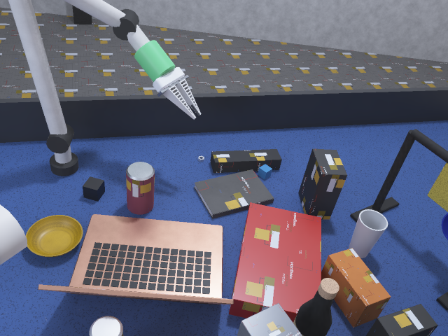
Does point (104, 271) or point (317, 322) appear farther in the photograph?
point (104, 271)

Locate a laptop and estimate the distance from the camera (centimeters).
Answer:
[149, 261], 96.6 centimeters

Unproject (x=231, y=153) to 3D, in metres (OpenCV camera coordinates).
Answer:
(0.021, -0.041, 1.249)

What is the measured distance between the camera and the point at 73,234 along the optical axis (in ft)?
3.291

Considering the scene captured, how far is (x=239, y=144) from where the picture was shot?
4.438 ft

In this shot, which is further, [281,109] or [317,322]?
[281,109]

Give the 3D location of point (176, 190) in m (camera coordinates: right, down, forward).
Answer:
(-0.127, 0.060, 1.164)

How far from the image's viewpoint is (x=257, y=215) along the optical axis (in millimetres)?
1053

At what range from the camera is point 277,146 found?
53.90 inches

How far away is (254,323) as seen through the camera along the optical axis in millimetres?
670

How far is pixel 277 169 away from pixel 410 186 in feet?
1.310

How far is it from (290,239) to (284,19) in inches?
116.80

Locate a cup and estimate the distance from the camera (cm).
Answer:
[367,234], 100.1 cm

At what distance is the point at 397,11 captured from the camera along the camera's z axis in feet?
11.664

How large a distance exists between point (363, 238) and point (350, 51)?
3.077 metres

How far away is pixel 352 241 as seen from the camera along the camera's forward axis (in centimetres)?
105.5

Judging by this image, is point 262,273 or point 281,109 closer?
point 262,273

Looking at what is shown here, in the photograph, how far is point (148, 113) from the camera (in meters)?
1.281

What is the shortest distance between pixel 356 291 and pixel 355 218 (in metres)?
0.300
